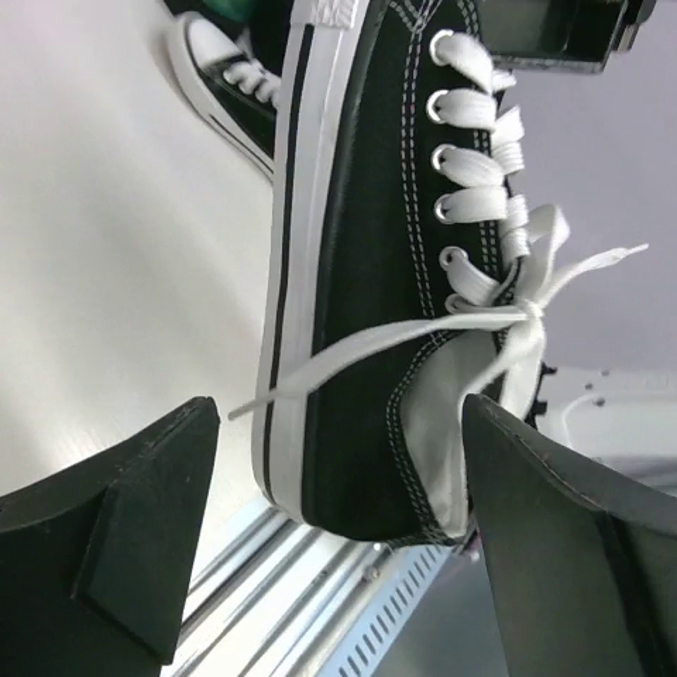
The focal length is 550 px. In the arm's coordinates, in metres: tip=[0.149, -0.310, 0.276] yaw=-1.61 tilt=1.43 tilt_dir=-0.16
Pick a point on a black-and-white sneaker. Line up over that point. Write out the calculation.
Black-and-white sneaker: pixel (229, 88)
Spot straight below the gripper: (63, 536)
Error right in the image ≈ 0.040 m
Error up in the image ≈ 0.394 m
Image right, in the arm's axes = (cos(yaw), sin(yaw)) = (cos(-1.61), sin(-1.61)) = (-0.039, -0.999)
Image up, in the arm's axes = (-sin(yaw), cos(yaw)) = (0.999, -0.039)
Move = error right · image right + error up · image up = 0.040 · (-0.039, -0.999) + 0.394 · (0.999, -0.039) = (0.392, -0.055) m
Target = tip + move = (0.149, -0.310) + (0.392, -0.055) = (0.541, -0.365) m
Length of the move = √(0.392² + (-0.055)²) = 0.396 m
Already lined up (within 0.02 m)? 0.396 ≥ 0.02, so no
